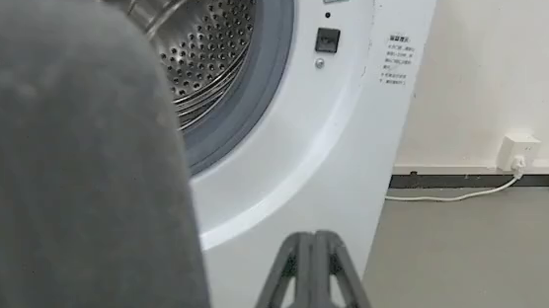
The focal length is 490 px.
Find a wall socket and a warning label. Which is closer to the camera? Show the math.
Wall socket: at (519, 145), depth ≈ 127.2 cm
Warning label: at (396, 69), depth ≈ 46.8 cm
Depths: 46.8 < 127.2
Closer: warning label
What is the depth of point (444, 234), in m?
1.128
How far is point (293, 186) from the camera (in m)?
0.515
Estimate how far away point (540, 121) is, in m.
1.274
